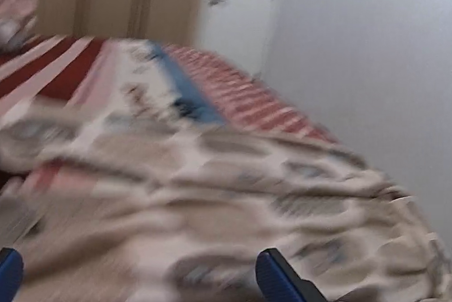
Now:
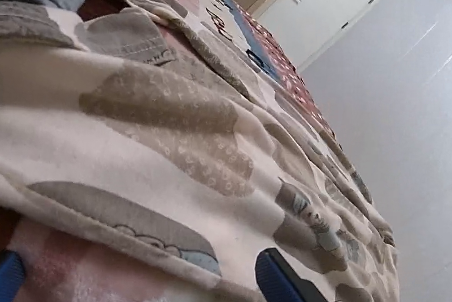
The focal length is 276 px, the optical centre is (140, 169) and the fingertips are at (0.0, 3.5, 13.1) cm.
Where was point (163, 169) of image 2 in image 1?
out of view
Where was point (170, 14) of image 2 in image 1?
[55, 150]
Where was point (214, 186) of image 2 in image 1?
out of view
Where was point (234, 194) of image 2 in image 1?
out of view
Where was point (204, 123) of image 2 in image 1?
[82, 257]
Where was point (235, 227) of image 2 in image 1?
out of view
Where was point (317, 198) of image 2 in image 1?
[249, 240]
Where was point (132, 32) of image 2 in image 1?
[8, 211]
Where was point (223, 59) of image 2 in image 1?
[121, 156]
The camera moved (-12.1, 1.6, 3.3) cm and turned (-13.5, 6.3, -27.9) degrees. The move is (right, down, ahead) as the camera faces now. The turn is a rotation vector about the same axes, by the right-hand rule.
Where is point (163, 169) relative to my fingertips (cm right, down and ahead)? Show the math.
Same point in image 1: out of view, so can't triangulate
Estimated depth ~ 13.0 cm
Right of the camera = (x - centre x) * depth / focal length = (163 - 140) * 13.0 / 276 = 1.1 cm
Down from the camera = (y - centre y) * depth / focal length = (169 - 169) * 13.0 / 276 = 0.0 cm
From the fingertips = (right, down, depth) - fingertips = (1.1, 0.0, 13.0) - (0.0, 3.5, 13.1) = (1.1, -3.5, -0.1) cm
Would the fingertips close on that exact spot? no
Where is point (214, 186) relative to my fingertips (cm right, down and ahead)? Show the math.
Same point in image 1: out of view, so can't triangulate
Estimated depth ~ 14.4 cm
Right of the camera = (x - centre x) * depth / focal length = (214 - 140) * 14.4 / 276 = 3.9 cm
Down from the camera = (y - centre y) * depth / focal length = (186 - 169) * 14.4 / 276 = 0.9 cm
From the fingertips = (right, down, depth) - fingertips = (3.9, 0.9, 14.4) - (0.0, 3.5, 13.1) = (3.9, -2.6, 1.3) cm
Would the fingertips close on that exact spot? no
